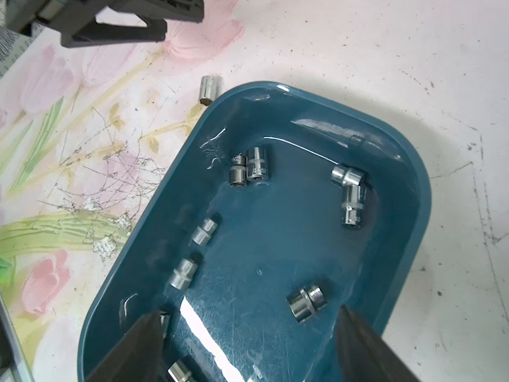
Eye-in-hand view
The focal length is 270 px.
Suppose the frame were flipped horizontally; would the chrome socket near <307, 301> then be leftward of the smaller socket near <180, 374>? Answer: Yes
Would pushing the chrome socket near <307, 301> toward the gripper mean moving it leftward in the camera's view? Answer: Yes
